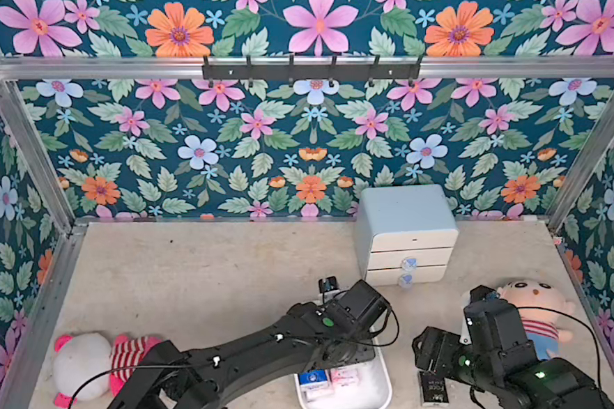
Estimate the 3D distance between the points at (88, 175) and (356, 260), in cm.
64.2
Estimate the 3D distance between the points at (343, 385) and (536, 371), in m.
0.403
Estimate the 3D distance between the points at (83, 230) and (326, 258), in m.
0.584
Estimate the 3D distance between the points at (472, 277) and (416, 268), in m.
0.177
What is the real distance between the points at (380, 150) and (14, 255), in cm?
81.2
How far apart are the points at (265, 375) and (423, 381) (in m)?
0.465
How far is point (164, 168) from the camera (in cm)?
115.3
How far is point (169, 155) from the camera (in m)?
1.123
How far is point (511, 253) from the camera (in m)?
1.165
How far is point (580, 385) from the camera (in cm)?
57.2
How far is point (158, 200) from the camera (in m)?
1.224
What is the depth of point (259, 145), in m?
1.113
